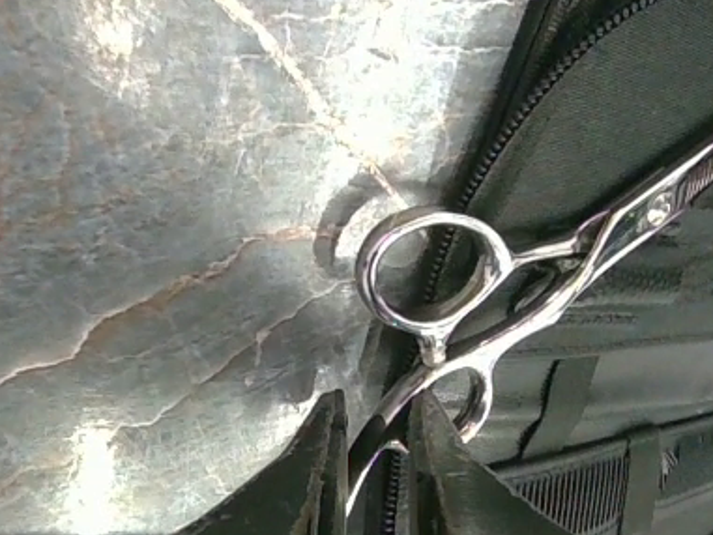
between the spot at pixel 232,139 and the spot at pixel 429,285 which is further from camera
The spot at pixel 429,285.

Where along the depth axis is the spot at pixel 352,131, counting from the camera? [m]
Approximately 0.126 m.

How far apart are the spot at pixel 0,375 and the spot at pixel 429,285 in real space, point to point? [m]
Approximately 0.081 m.

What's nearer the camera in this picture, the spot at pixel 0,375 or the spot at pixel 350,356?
The spot at pixel 0,375.

